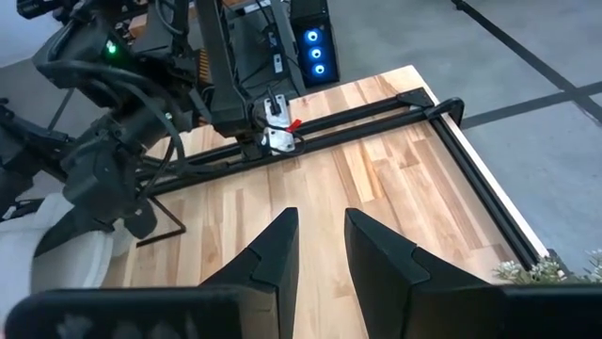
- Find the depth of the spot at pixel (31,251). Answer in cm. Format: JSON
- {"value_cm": 32.3}
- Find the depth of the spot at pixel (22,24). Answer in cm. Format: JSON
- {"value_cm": 310.0}
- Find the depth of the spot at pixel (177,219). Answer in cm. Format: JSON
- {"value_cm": 62.1}
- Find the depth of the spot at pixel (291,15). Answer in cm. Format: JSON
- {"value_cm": 176.6}
